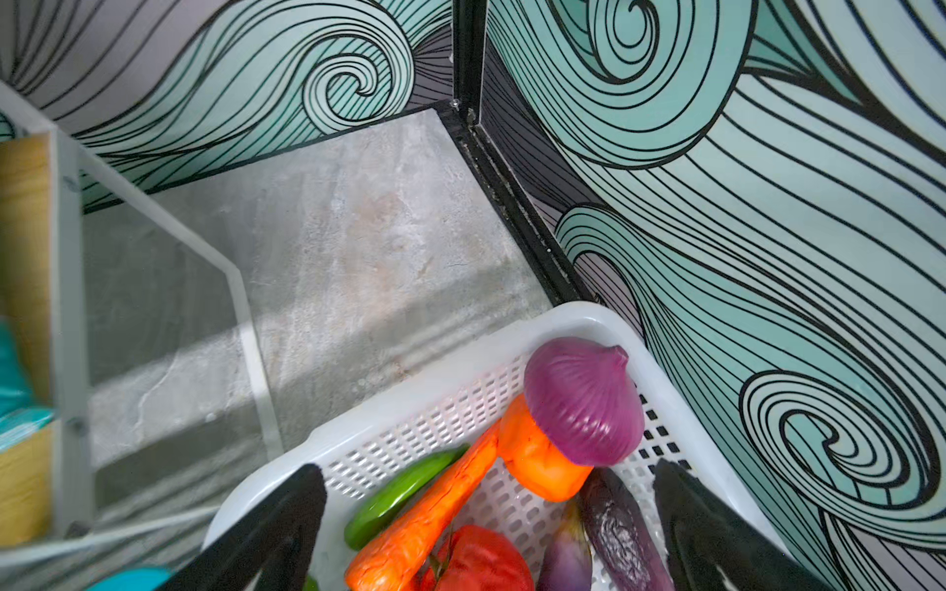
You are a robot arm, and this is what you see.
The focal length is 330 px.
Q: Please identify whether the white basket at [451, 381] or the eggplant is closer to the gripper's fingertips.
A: The white basket.
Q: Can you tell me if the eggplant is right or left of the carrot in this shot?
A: Right.
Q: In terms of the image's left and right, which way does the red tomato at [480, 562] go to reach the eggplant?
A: Right.
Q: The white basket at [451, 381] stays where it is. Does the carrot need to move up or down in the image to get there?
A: Up.
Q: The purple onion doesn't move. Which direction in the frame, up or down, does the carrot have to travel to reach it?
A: Up.
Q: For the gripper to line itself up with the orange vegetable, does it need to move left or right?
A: Right.
